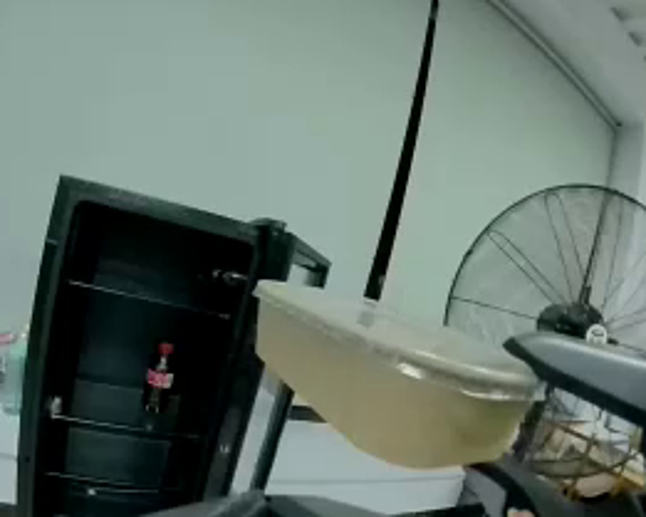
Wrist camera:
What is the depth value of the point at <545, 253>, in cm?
Roughly 105.2 cm.

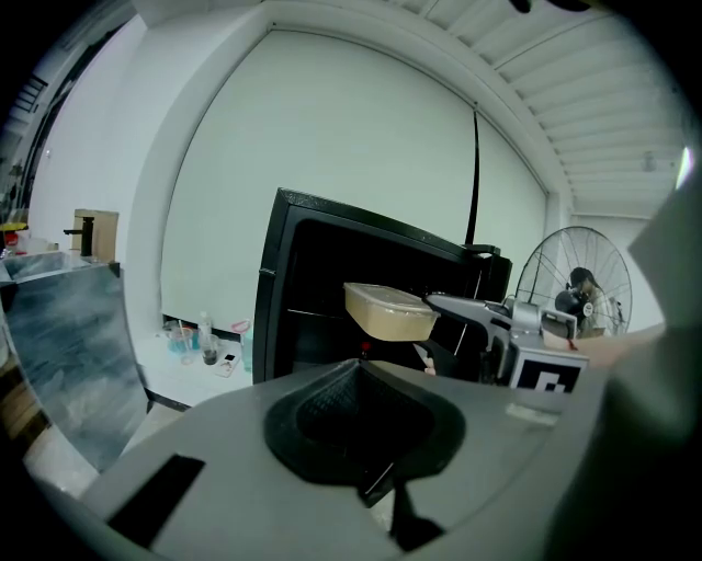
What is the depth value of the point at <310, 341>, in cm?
Roughly 52.2 cm.

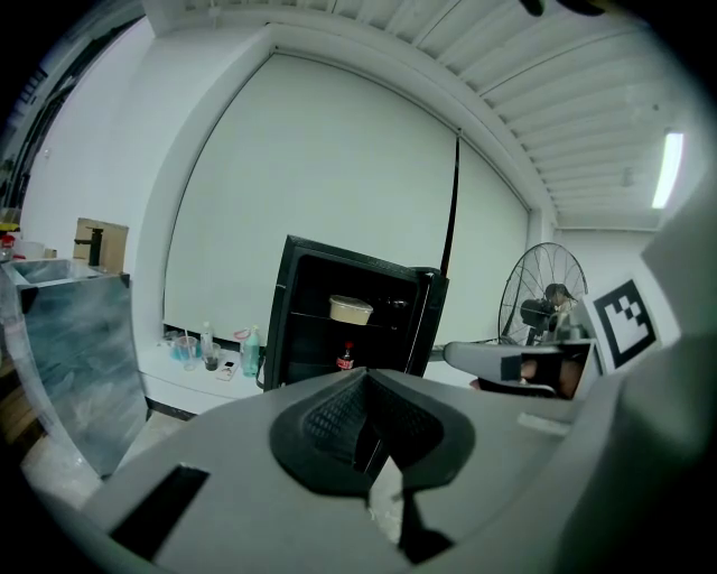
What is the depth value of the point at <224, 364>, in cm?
Roughly 70.5 cm.

